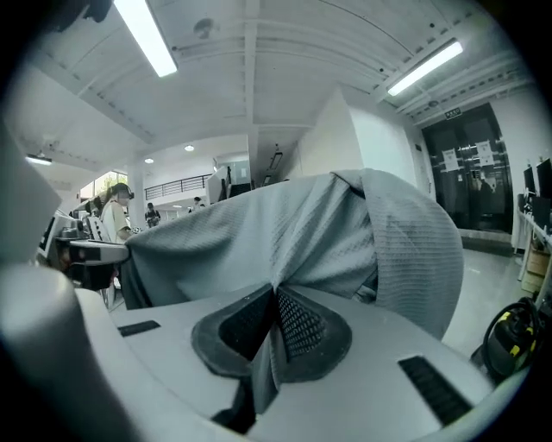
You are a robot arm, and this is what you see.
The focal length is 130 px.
camera depth of the surface at (191,181):
7.40 metres
sensor-to-surface at (335,163) distance:
1.94 metres
the surface at (234,171) depth from viewpoint:
7.46 metres
the surface at (281,99) range from camera:
1.71 metres
